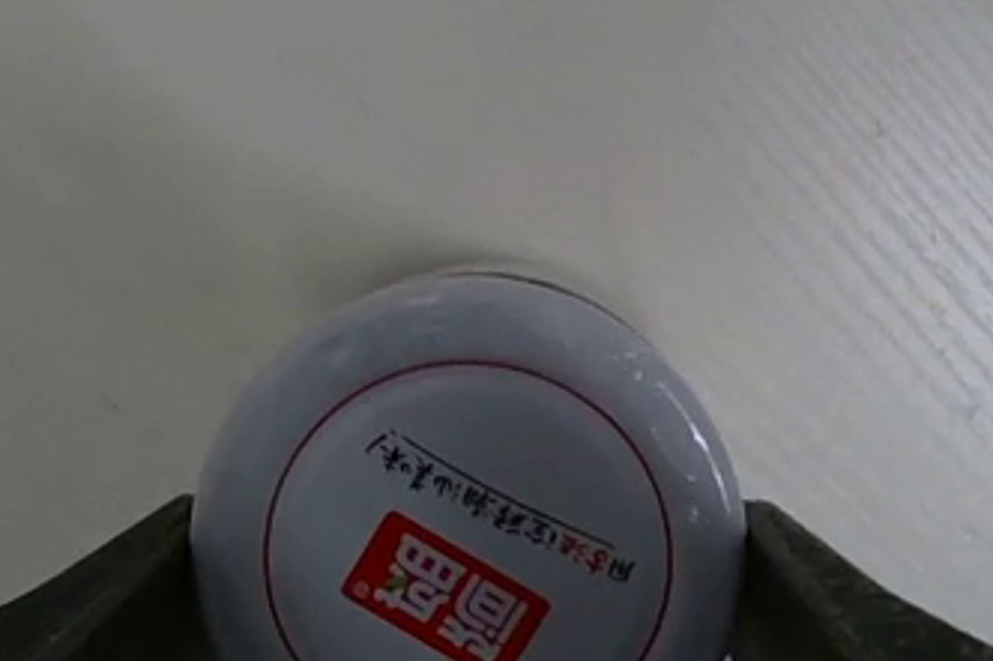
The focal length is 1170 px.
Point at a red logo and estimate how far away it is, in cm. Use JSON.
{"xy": [435, 590], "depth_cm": 12.6}
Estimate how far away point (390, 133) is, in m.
0.215
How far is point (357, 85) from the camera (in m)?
0.214
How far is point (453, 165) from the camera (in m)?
0.216
